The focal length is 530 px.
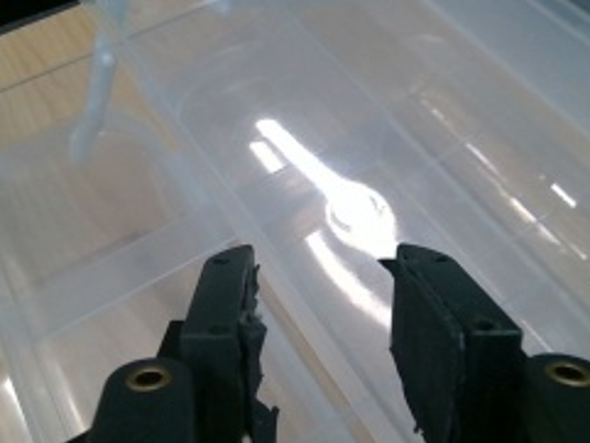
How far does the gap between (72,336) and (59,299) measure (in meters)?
0.028

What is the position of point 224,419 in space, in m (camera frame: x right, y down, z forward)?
(-0.011, 0.030, 0.078)

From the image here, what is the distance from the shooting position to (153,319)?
12.62 inches

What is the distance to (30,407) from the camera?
11.44 inches

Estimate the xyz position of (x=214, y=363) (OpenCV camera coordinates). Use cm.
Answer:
(-1.2, 2.1, 7.6)

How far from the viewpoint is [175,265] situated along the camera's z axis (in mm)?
341

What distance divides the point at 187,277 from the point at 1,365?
12.1 centimetres

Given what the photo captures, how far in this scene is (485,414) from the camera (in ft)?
0.251

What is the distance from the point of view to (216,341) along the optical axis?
7.6 cm

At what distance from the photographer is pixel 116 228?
0.358m

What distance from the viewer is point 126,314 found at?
32.3 centimetres

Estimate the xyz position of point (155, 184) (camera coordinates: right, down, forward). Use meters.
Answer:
(-0.099, -0.026, 0.377)

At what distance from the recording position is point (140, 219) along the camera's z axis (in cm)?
36.2

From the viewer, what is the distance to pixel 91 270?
13.40 inches
